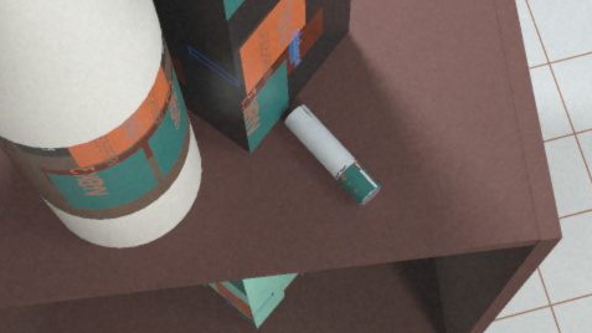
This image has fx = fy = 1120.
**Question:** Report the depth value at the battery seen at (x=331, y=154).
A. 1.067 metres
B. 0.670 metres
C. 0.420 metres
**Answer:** C. 0.420 metres

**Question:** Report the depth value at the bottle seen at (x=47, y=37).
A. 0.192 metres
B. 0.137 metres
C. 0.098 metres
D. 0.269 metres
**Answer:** D. 0.269 metres

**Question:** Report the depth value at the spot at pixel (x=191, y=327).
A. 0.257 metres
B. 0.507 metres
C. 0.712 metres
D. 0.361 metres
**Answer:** C. 0.712 metres

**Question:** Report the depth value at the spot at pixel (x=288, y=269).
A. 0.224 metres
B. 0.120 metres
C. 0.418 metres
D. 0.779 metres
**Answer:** C. 0.418 metres

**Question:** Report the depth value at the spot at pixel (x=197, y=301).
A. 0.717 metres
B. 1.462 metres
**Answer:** A. 0.717 metres

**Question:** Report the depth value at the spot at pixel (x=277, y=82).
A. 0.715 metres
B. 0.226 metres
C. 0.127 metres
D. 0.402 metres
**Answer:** D. 0.402 metres

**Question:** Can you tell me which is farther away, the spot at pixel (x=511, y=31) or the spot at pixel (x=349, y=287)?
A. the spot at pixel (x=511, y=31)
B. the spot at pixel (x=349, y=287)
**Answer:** B. the spot at pixel (x=349, y=287)

